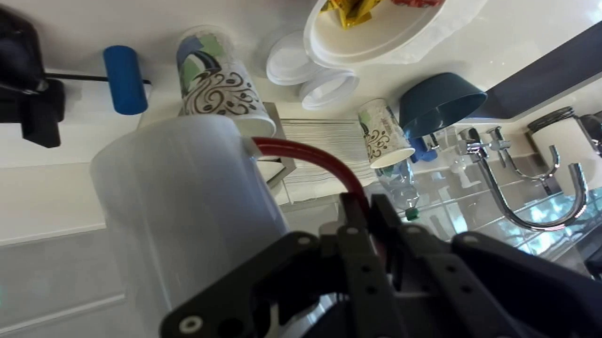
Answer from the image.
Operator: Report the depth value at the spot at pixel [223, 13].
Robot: 33.5 centimeters.
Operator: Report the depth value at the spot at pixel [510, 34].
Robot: 57.9 centimeters.
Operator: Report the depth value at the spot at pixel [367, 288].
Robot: 8.9 centimeters.
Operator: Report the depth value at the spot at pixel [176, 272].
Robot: 13.6 centimeters.
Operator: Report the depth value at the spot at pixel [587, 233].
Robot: 144.9 centimeters.
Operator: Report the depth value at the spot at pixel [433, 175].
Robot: 100.3 centimeters.
